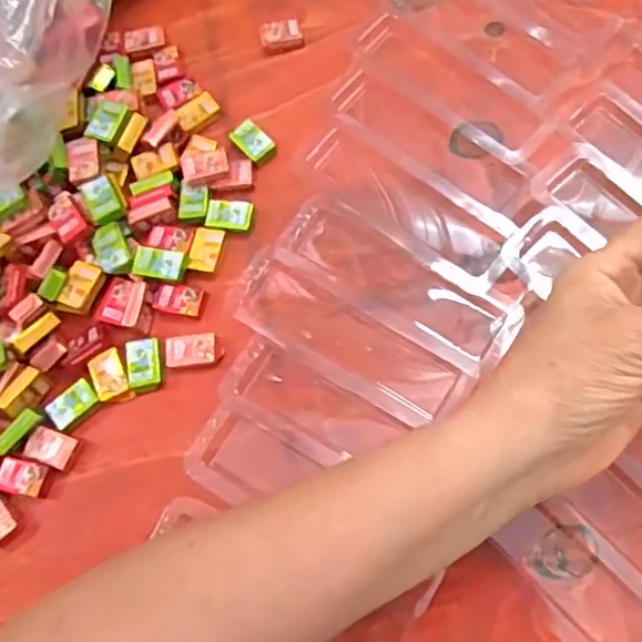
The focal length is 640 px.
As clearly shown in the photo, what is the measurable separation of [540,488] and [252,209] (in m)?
0.228

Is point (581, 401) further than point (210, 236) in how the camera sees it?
No

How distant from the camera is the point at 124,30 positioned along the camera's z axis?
0.427 m

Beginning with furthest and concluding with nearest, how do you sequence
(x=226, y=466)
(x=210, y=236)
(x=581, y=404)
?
(x=210, y=236) → (x=226, y=466) → (x=581, y=404)

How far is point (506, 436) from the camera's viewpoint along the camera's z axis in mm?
224

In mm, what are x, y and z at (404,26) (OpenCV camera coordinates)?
(54, -186, 398)

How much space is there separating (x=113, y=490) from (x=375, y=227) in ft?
0.635

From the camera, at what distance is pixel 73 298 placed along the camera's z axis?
36.8 centimetres

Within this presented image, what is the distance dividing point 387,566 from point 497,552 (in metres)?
0.092

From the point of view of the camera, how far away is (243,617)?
23.2 cm

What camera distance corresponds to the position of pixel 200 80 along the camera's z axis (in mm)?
407

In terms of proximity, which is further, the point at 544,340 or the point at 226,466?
the point at 226,466

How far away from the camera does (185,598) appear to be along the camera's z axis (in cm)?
23.5

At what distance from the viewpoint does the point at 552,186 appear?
1.131 feet

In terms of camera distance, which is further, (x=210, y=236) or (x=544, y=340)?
(x=210, y=236)

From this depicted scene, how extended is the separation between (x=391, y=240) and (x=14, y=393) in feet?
0.692

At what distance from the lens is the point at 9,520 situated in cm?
34.7

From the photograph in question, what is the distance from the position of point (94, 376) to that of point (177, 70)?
195 mm

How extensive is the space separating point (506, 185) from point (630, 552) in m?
0.203

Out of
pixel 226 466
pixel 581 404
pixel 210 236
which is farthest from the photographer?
pixel 210 236

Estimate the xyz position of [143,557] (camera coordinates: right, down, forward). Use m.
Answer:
(-0.063, 0.086, 0.249)

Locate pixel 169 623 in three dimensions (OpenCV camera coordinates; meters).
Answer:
(-0.050, 0.104, 0.232)

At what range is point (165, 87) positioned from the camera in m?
0.410
